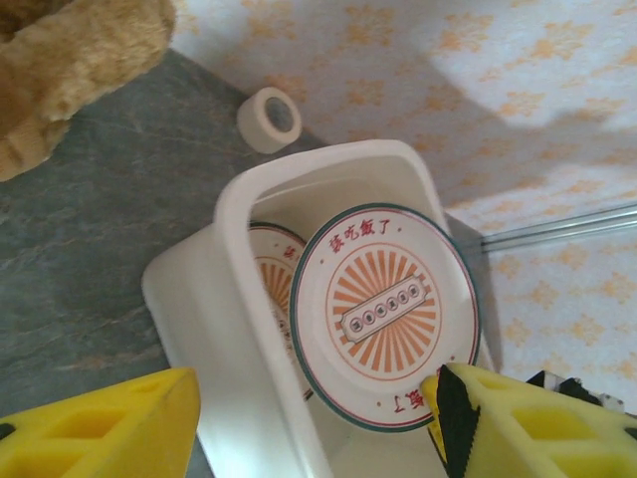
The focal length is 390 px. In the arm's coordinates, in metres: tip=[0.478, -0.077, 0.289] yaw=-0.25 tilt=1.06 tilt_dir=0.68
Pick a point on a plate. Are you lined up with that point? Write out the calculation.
Plate: at (383, 306)
Going straight down, the gripper lands at: (42, 375)
Offset right in the picture ~ 0.199 m
Offset up in the picture ~ 0.053 m
Picture right, in the arm's axes = (cos(yaw), sin(yaw)) = (cos(-0.25), sin(-0.25)) = (0.969, -0.247)
Picture up, in the arm's axes = (-sin(yaw), cos(yaw)) = (0.247, 0.969)
Move = offset right * picture right + offset up * picture up = 0.199 * (0.969, -0.247) + 0.053 * (0.247, 0.969) = (0.206, 0.002) m
Target = tip + move = (0.478, -0.077) + (0.206, 0.002) = (0.684, -0.075) m
Length of the move = sqrt(0.206**2 + 0.002**2) = 0.206 m
Lined up (within 0.02 m)? 0.206 >= 0.02, so no
